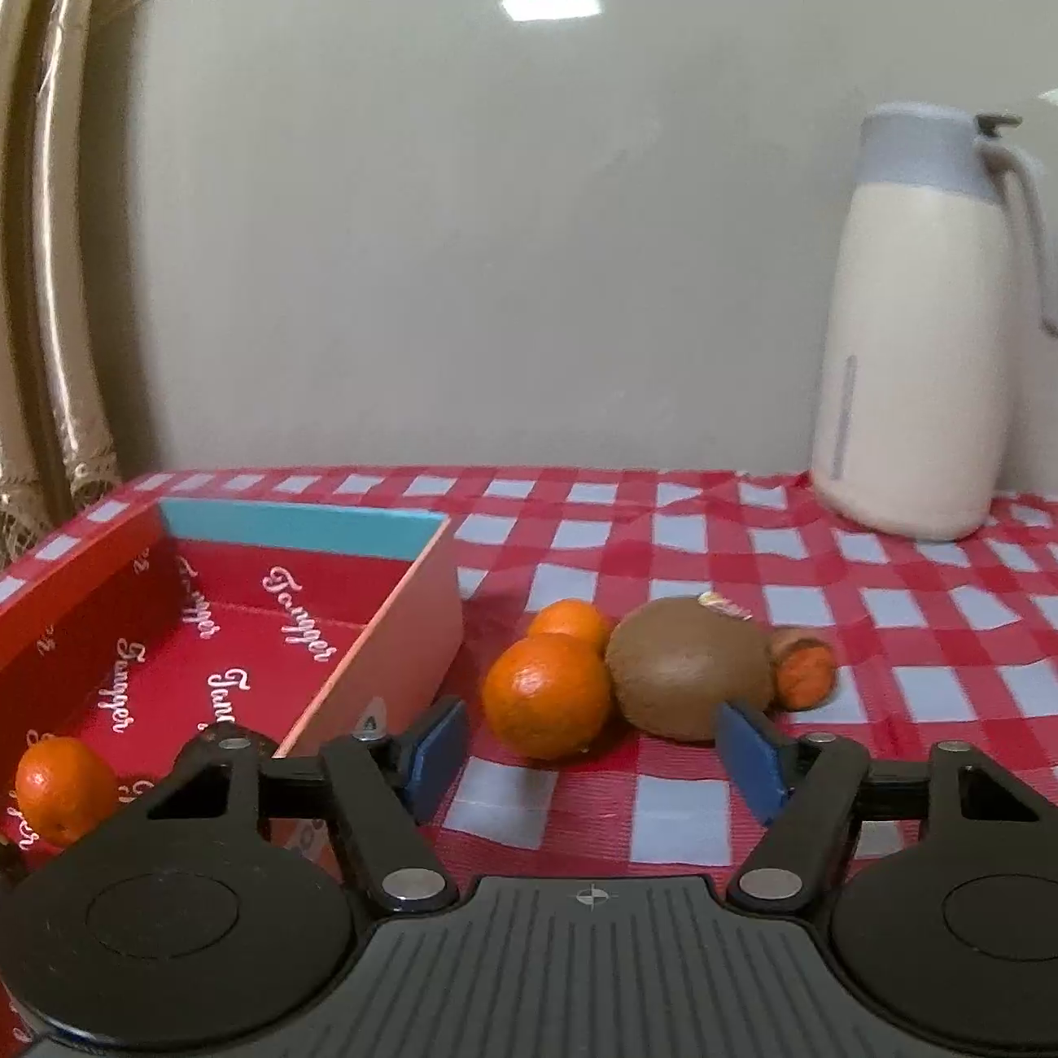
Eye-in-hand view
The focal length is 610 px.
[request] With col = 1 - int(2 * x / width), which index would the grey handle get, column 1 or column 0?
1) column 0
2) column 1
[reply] 1) column 0
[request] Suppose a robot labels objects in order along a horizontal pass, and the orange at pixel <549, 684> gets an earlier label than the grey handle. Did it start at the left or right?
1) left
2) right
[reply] 1) left
